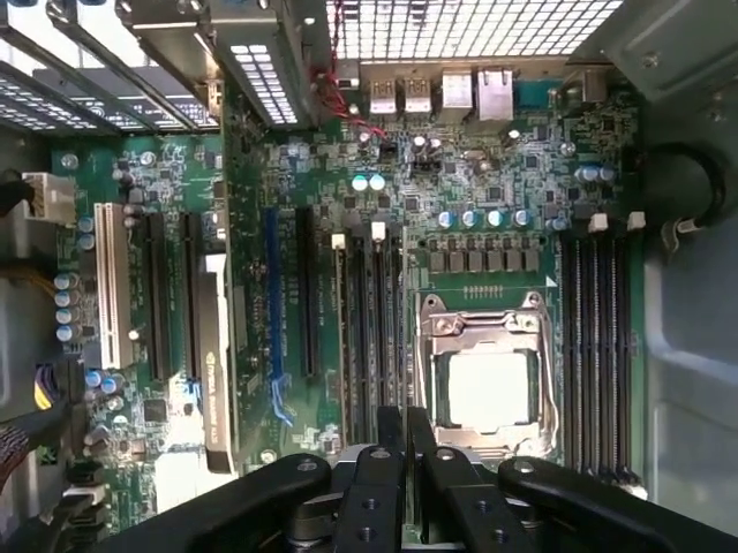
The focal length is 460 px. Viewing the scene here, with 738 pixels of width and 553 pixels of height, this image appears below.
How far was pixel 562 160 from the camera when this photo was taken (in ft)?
0.817

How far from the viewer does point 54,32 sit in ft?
0.470

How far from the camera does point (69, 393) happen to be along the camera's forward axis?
232 millimetres

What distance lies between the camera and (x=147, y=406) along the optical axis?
0.247 meters

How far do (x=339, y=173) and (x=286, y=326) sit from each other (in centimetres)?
8.8

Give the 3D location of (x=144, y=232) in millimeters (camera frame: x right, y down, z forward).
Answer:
(-117, -26, 236)

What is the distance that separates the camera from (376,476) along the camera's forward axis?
0.317 feet

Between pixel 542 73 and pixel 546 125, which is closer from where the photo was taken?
pixel 542 73

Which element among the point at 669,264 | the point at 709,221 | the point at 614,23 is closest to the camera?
the point at 614,23

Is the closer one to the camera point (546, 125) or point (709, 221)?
point (709, 221)

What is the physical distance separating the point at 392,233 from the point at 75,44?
154mm

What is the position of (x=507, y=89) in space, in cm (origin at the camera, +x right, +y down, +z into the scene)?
(6.7, -9.3, 21.7)

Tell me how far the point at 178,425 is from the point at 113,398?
0.125 ft

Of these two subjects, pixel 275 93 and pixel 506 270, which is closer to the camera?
pixel 275 93

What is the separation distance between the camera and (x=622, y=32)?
18.3cm

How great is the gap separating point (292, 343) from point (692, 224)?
0.690 ft

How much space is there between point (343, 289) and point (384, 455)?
13.9 cm

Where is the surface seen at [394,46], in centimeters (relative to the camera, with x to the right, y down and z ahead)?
(1.2, -10.2, 19.5)

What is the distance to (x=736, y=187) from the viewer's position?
0.192 m

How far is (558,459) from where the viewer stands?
9.96 inches

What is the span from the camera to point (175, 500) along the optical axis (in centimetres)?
24.2

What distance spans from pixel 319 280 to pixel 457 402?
0.326 ft

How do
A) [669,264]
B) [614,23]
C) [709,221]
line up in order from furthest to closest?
[669,264] → [709,221] → [614,23]
